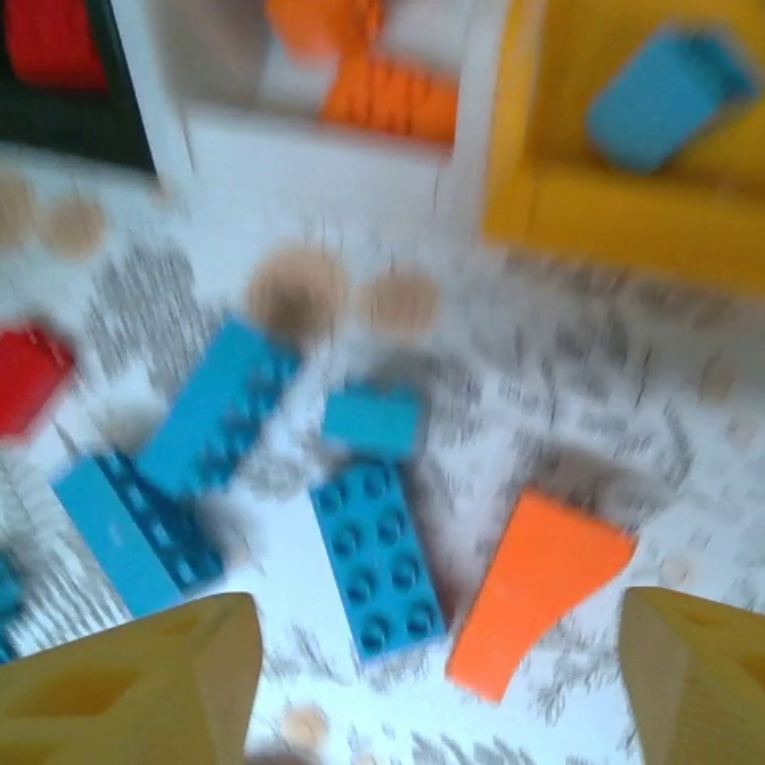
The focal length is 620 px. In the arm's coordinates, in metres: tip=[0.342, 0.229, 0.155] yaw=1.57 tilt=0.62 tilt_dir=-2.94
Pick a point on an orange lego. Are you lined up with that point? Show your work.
Orange lego: pixel (558, 553)
Going straight down, the gripper lands at: (490, 543)
Offset right in the image: about 0.022 m
Offset up in the image: about -0.001 m
Image right, in the arm's axes = (cos(yaw), sin(yaw)) = (cos(1.57), sin(1.57)) = (0.001, 1.000)
Image up, in the arm's axes = (-sin(yaw), cos(yaw)) = (-1.000, 0.001)
Move = offset right * image right + offset up * image up = 0.022 * (0.001, 1.000) + (-0.001) * (-1.000, 0.001) = (0.001, 0.022) m
Target = tip + move = (0.342, 0.229) + (0.001, 0.022) = (0.343, 0.251) m
Length of the move = sqrt(0.001^2 + 0.022^2) = 0.022 m
Lined up (within 0.02 m)? 0.022 >= 0.02, so no
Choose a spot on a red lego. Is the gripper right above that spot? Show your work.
Red lego: pixel (8, 386)
Going straight down, the gripper lands at: (490, 543)
Offset right in the image: about -0.186 m
Offset up in the image: about 0.062 m
Image right, in the arm's axes = (cos(yaw), sin(yaw)) = (cos(1.57), sin(1.57)) = (0.001, 1.000)
Image up, in the arm's axes = (-sin(yaw), cos(yaw)) = (-1.000, 0.001)
Move = offset right * image right + offset up * image up = -0.186 * (0.001, 1.000) + 0.062 * (-1.000, 0.001) = (-0.062, -0.186) m
Target = tip + move = (0.342, 0.229) + (-0.062, -0.186) = (0.280, 0.043) m
Length of the move = sqrt((-0.062)^2 + (-0.186)^2) = 0.196 m
Lined up (within 0.02 m)? 0.196 >= 0.02, so no
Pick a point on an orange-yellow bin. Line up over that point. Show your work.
Orange-yellow bin: pixel (756, 207)
Going straight down, the gripper lands at: (490, 543)
Offset right in the image: about 0.086 m
Offset up in the image: about 0.102 m
Image right, in the arm's axes = (cos(yaw), sin(yaw)) = (cos(1.57), sin(1.57)) = (0.001, 1.000)
Image up, in the arm's axes = (-sin(yaw), cos(yaw)) = (-1.000, 0.001)
Move = offset right * image right + offset up * image up = 0.086 * (0.001, 1.000) + 0.102 * (-1.000, 0.001) = (-0.102, 0.086) m
Target = tip + move = (0.342, 0.229) + (-0.102, 0.086) = (0.240, 0.315) m
Length of the move = sqrt((-0.102)^2 + 0.086^2) = 0.133 m
Already lined up (within 0.02 m)? 0.133 >= 0.02, so no
